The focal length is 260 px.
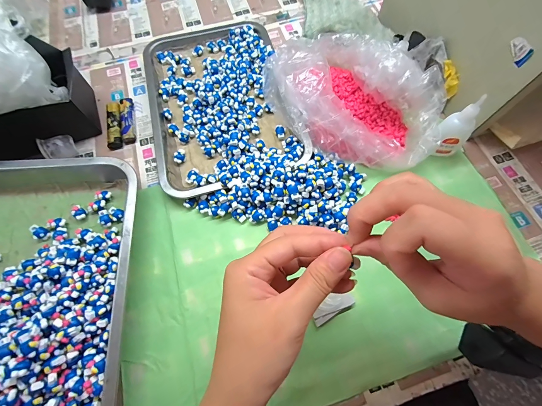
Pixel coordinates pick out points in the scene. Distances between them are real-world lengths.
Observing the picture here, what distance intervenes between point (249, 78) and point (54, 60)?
0.878ft

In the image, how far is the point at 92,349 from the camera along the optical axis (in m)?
0.265

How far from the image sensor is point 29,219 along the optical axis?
0.330 m

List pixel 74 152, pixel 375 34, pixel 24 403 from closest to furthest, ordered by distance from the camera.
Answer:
1. pixel 24 403
2. pixel 74 152
3. pixel 375 34

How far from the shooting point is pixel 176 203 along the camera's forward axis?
34.4 centimetres

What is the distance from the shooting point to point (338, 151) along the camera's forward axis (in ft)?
1.165

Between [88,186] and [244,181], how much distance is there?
0.703 ft

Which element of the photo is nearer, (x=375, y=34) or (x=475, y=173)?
(x=475, y=173)

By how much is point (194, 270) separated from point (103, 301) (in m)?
0.097

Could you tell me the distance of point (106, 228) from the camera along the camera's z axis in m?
0.327

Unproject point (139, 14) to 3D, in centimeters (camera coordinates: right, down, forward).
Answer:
(-25.4, -36.6, 49.5)

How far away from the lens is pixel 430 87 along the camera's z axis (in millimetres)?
324

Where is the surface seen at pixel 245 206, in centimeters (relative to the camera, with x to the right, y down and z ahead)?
(-3.2, 0.4, 32.5)

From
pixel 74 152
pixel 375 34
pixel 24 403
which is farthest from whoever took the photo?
pixel 375 34

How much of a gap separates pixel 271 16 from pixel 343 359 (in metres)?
0.570

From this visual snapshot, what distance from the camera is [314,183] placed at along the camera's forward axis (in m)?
0.314

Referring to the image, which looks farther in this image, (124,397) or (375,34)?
(375,34)

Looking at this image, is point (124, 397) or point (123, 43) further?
point (123, 43)

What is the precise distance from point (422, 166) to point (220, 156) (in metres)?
0.288

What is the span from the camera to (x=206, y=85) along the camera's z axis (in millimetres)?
382

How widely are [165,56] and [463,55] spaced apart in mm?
474

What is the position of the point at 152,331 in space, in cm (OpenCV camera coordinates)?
(-13.1, 14.3, 28.4)

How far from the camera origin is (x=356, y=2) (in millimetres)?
467
